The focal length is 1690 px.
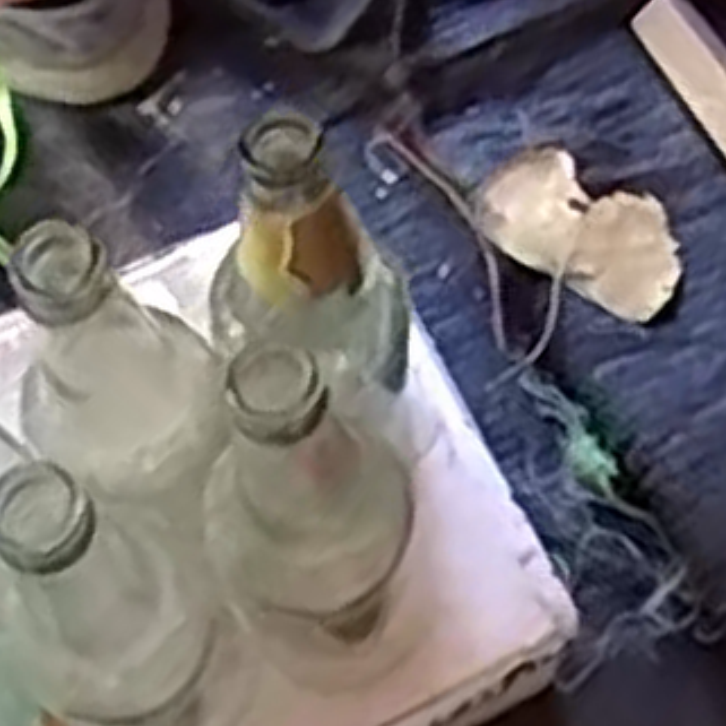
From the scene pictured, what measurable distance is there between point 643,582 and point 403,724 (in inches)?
6.91

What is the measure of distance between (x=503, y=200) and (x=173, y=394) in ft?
1.050

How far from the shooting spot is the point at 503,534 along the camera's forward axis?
0.690 metres

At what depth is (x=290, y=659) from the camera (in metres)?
0.668

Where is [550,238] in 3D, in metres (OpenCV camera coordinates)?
(0.093, -0.062, 0.831)

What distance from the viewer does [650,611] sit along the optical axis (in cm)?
79.1

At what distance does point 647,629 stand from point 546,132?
10.14 inches

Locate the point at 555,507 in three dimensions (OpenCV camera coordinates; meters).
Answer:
(0.092, 0.069, 0.811)

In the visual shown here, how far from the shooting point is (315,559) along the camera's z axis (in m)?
0.524

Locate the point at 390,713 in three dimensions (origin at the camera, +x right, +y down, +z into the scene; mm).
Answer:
(11, 135, 665)

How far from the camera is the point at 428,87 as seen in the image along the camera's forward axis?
871 mm

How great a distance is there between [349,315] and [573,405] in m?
0.280

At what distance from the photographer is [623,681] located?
0.790 metres

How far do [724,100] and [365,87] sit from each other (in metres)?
0.193

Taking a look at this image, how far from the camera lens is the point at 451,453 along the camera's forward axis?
0.702m

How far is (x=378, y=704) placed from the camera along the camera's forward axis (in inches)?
26.18

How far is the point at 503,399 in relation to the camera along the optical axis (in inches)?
32.72
